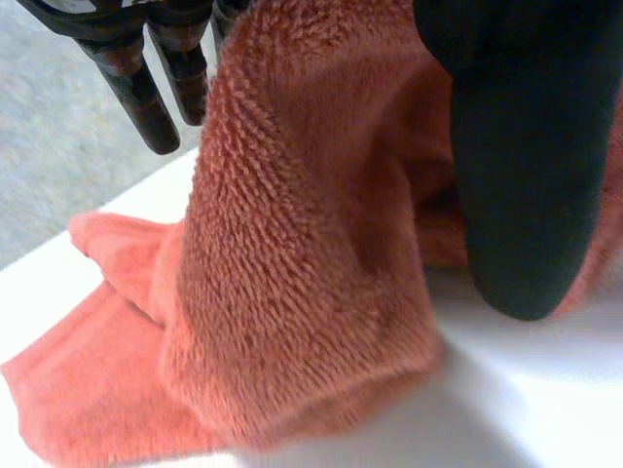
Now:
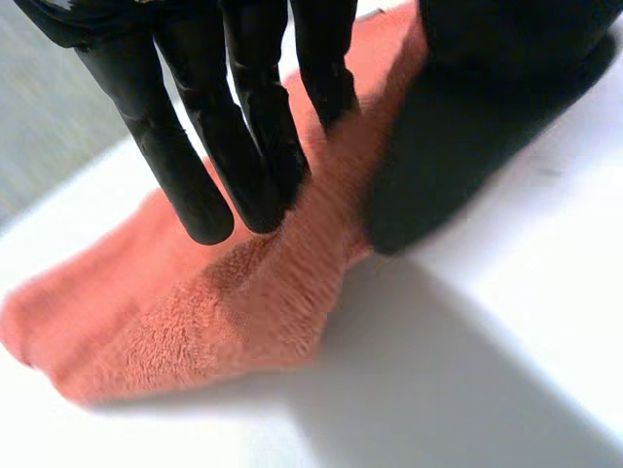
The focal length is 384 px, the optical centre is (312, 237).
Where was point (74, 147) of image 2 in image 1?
[47, 215]
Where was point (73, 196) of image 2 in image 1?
[39, 266]
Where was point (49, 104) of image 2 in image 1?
[24, 173]
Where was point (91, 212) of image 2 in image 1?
[54, 285]
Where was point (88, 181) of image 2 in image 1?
[57, 251]
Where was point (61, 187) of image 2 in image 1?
[29, 255]
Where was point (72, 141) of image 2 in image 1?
[45, 209]
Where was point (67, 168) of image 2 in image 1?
[38, 235]
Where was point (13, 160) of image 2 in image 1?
out of view
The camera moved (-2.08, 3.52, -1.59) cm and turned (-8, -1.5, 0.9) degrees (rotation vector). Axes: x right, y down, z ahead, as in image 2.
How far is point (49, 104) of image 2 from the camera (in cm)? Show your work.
Same point in image 1: (24, 173)
Lens distortion: small
With the camera's turn undone = (24, 173) rotated by (8, 1.5, -0.9) degrees = (29, 123)
Disparity in x = 29 − 49 = -20 px
Pixels from centre = 29 − 312 = -283 px
Depth = (focal length × move right − pixels from centre × move ahead) ÷ disparity = (384 × (-2.08) − (-283) × (-1.59)) ÷ (-20) = (-798.72 − 449.97) ÷ (-20) = -1248.69 ÷ (-20) = 62.4 cm
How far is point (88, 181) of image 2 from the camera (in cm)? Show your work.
Same point in image 1: (57, 251)
Lens distortion: small
With the camera's turn undone = (57, 251) rotated by (8, 1.5, -0.9) degrees = (70, 201)
Disparity in y = 201 − 181 = 20 px
Pixels from centre = 201 − 237 = -36 px
Depth = (focal length × move down − pixels from centre × move ahead) ÷ disparity = (384 × 3.52 − (-36) × (-1.59)) ÷ 20 = (1351.68 − 57.24) ÷ 20 = 1294.44 ÷ 20 = 64.7 cm
